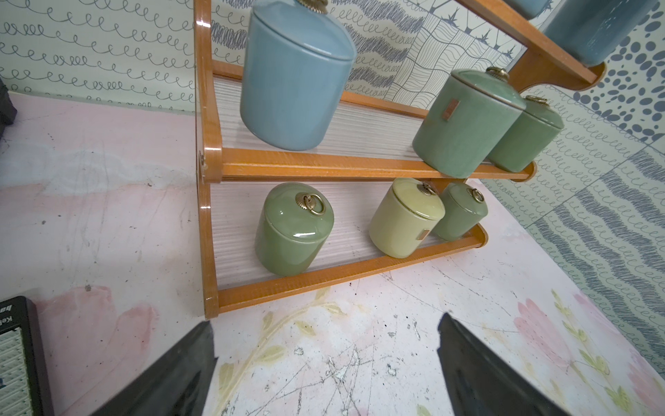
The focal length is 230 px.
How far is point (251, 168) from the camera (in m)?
0.16
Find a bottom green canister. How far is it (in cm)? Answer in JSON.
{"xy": [462, 200], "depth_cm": 37.9}
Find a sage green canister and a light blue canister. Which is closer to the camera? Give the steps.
Sage green canister: pixel (296, 220), depth ≈ 22.2 cm
Light blue canister: pixel (301, 52), depth ≈ 13.8 cm
Depths: 13.8 < 22.2
Answer: light blue canister
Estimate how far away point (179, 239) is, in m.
0.27
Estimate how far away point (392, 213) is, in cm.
31.6
